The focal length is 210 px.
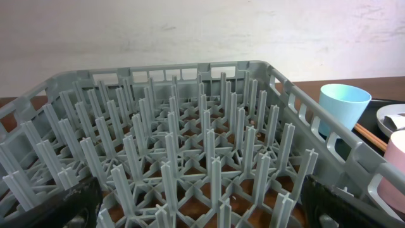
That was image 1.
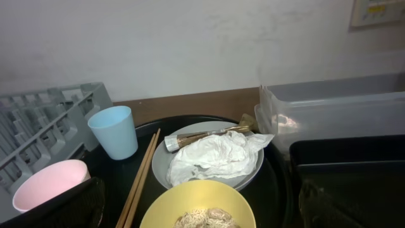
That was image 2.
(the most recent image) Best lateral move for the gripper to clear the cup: right.
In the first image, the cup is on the right.
